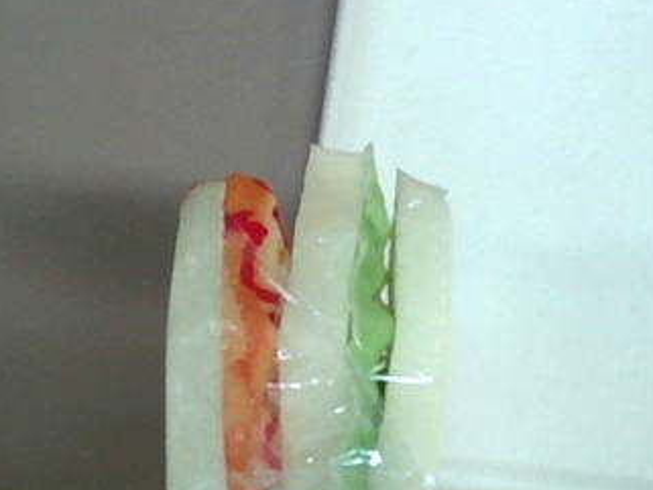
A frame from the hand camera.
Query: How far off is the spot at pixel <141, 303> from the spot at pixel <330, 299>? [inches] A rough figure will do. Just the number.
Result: 8
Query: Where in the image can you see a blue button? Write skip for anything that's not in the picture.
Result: skip
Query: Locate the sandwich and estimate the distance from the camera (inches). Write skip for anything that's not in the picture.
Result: <300, 444>, 4 inches
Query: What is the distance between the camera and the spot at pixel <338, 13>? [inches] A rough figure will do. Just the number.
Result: 12
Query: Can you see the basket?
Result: No
